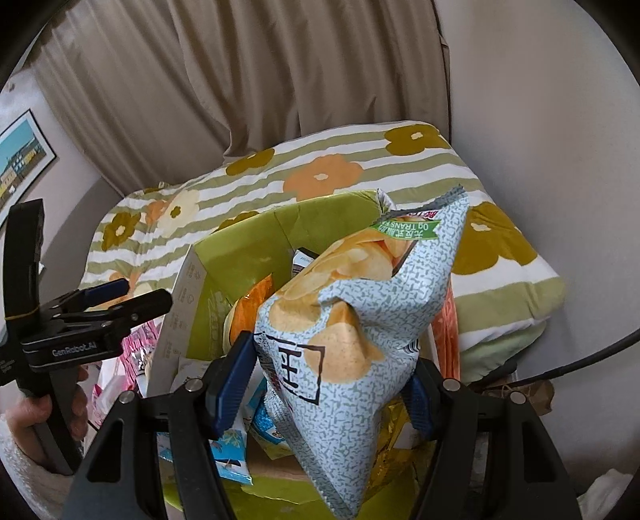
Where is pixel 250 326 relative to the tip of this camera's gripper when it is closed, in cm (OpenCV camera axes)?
(-7.7, 2.0, 12.1)

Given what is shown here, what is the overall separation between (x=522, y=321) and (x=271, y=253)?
456 millimetres

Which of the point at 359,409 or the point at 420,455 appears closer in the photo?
the point at 359,409

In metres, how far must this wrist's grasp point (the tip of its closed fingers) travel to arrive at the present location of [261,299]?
0.15

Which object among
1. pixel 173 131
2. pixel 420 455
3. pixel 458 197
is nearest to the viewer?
pixel 458 197

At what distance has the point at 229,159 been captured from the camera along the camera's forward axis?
4.003 feet

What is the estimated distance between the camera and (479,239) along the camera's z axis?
0.44 m

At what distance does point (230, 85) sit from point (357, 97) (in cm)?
63.2

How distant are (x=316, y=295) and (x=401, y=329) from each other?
0.105 ft

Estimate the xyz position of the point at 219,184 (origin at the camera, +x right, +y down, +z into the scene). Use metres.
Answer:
(-0.476, -0.415, 1.027)

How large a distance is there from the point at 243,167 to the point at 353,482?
1200mm

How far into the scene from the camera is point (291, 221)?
27.9 cm

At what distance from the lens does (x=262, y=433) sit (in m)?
0.18

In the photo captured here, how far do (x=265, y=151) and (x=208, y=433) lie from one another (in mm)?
1196

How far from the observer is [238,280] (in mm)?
321

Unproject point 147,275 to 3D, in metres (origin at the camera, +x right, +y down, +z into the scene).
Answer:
(-0.710, 0.008, 0.822)

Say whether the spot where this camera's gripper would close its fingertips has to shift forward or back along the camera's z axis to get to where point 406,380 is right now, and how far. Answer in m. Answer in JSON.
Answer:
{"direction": "back", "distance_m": 0.046}

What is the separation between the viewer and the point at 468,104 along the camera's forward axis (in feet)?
2.32

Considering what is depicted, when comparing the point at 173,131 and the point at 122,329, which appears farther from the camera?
the point at 173,131

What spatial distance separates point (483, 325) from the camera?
1.220ft

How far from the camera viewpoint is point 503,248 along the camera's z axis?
0.40 m

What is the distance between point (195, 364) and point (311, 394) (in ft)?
0.66

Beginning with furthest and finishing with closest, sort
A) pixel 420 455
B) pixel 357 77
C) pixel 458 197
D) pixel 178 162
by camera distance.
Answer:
pixel 178 162 > pixel 357 77 > pixel 420 455 > pixel 458 197

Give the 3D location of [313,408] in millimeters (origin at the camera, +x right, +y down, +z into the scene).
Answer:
(-3, 45, 73)

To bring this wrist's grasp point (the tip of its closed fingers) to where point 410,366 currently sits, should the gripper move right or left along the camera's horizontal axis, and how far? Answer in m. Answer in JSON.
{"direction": "right", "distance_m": 0.032}

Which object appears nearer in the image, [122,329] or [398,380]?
[398,380]

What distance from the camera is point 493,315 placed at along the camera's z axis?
36.7 cm
